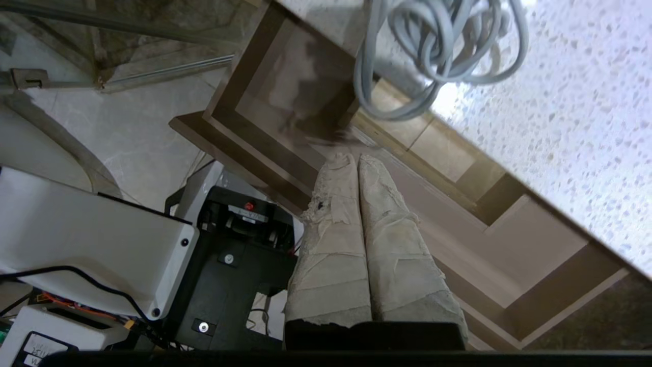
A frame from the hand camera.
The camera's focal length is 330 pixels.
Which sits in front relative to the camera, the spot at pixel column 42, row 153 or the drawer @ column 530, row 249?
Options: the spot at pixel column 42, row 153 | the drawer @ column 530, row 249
the drawer @ column 530, row 249
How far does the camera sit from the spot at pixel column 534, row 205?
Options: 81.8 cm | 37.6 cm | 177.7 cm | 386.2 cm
81.8 cm
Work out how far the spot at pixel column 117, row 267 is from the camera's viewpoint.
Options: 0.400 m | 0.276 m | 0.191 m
0.400 m
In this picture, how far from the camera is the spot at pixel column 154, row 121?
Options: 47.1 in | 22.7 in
47.1 in
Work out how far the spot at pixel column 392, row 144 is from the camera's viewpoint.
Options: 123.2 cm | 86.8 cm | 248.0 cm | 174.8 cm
86.8 cm
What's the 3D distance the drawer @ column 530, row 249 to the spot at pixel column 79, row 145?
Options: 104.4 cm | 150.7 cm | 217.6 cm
150.7 cm
